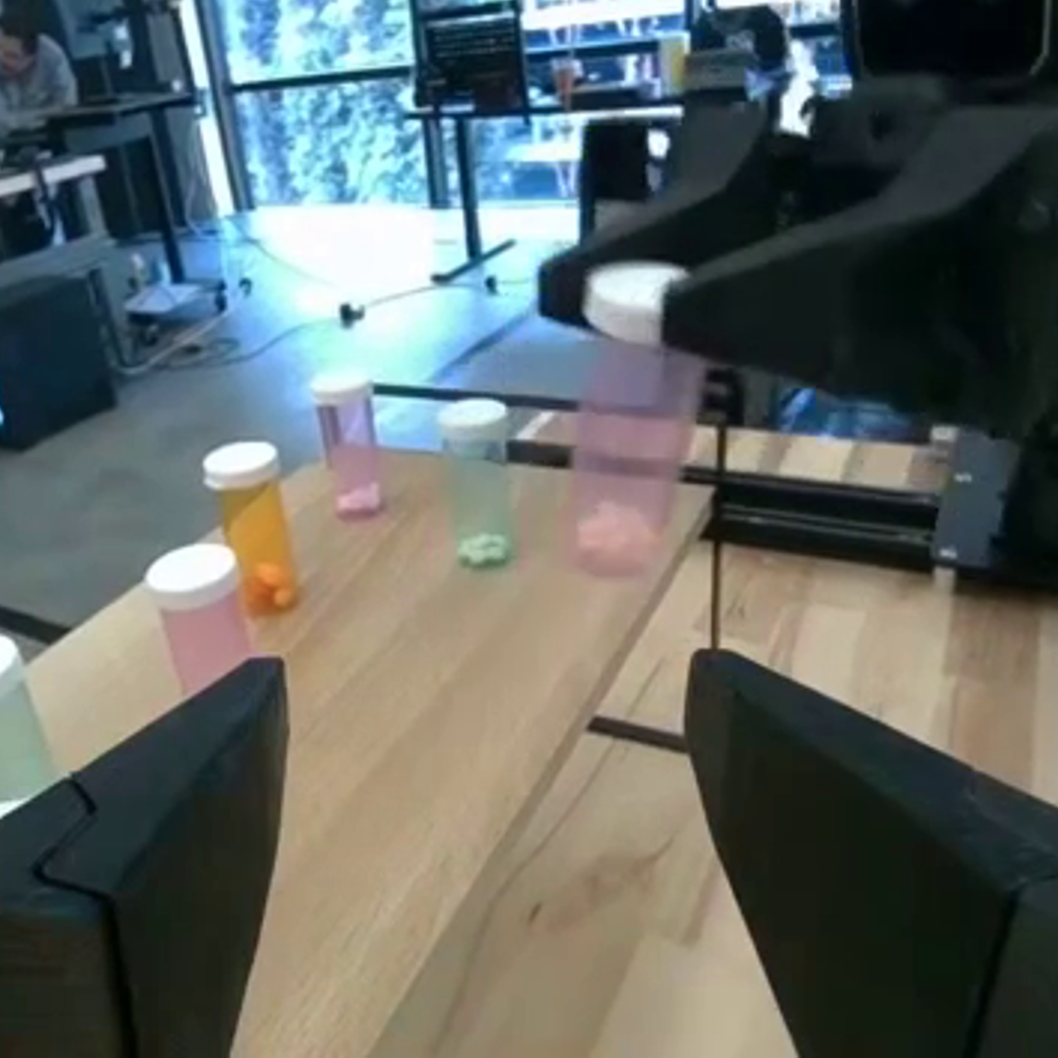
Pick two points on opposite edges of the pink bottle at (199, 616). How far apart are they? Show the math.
Actual size ≈ 2.3 cm
Edge pixels: (164, 629), (240, 603)
Size in the image = √((240 - 164)² + (629 - 603)²) = 80 px
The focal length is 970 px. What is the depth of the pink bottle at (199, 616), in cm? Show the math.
Distance = focal length × actual size / size in the image = 970 × 2.3 / 80 = 27.9 cm
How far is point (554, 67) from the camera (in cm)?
395.7
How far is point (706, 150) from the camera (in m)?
0.222
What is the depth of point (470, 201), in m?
4.509
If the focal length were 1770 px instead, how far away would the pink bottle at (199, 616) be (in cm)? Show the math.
Distance = focal length × actual size / size in the image = 1770 × 2.3 / 80 = 50.9 cm
